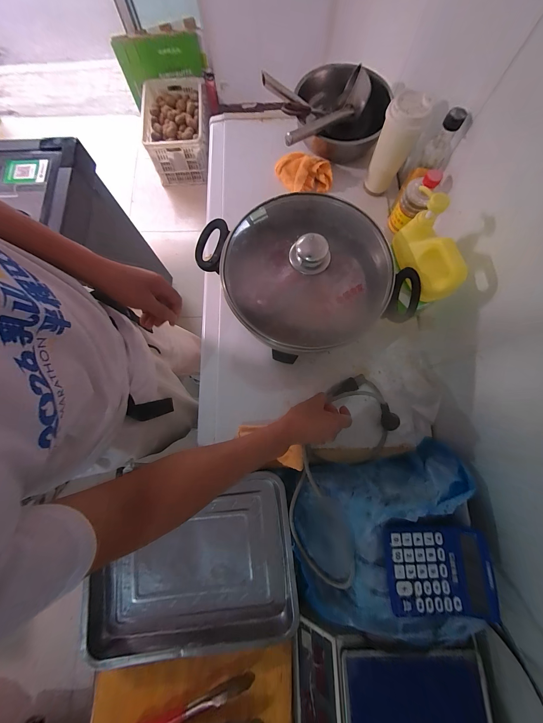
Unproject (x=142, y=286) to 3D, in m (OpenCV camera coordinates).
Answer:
(-0.211, -0.123, 0.414)

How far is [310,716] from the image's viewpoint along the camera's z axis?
446 millimetres

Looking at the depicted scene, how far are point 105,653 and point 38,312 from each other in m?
0.622

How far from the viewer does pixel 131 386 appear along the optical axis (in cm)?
41.9

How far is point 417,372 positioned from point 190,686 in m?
0.766

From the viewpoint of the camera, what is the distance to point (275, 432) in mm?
438

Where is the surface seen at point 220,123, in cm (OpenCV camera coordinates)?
(-15.9, -73.9, 78.4)

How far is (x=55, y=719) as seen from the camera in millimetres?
1210

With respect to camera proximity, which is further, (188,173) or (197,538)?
(188,173)

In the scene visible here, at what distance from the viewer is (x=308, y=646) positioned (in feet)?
1.546

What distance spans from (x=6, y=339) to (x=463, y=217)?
0.788 metres

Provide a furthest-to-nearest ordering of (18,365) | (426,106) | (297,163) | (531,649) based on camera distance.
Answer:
(297,163) > (426,106) > (531,649) > (18,365)

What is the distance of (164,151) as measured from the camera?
1.603 metres

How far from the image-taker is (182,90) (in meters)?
1.738

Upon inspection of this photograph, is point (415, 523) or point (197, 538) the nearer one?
point (415, 523)

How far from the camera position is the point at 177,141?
5.127 ft

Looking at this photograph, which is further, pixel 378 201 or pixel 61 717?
pixel 61 717

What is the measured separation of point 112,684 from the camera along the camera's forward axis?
53.1cm

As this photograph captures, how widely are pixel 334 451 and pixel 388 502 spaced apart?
180 millimetres

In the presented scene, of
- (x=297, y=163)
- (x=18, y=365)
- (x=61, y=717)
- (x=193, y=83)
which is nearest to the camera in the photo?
(x=18, y=365)

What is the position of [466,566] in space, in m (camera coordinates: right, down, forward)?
(0.293, 0.308, 0.380)

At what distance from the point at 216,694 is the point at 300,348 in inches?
25.42

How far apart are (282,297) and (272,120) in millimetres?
692
